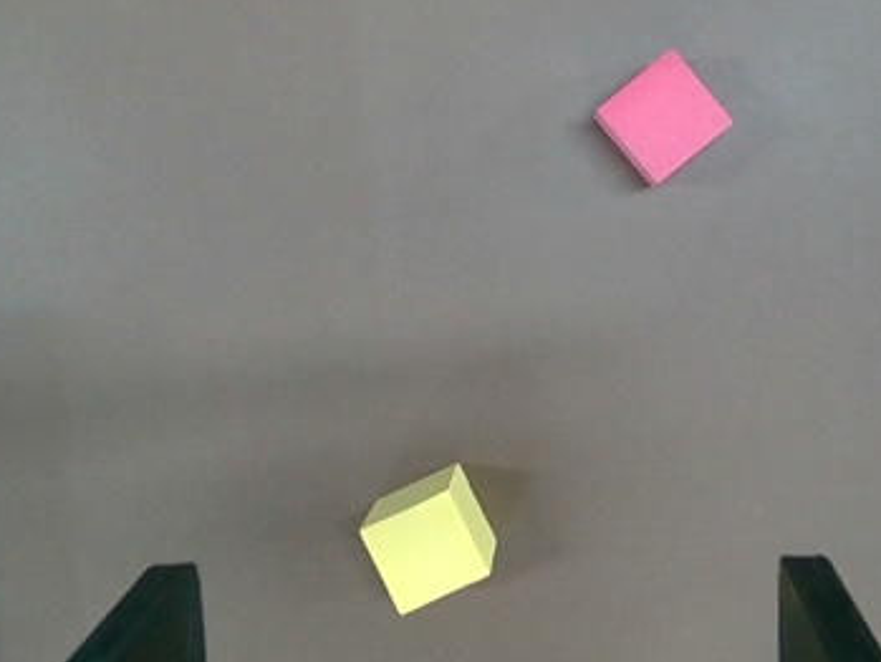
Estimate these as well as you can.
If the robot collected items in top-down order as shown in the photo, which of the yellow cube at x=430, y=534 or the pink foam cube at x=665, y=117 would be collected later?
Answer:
The yellow cube
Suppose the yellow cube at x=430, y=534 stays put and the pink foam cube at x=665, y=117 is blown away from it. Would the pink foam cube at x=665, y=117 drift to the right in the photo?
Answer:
Yes
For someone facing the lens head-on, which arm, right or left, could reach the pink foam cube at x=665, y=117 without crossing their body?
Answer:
Left
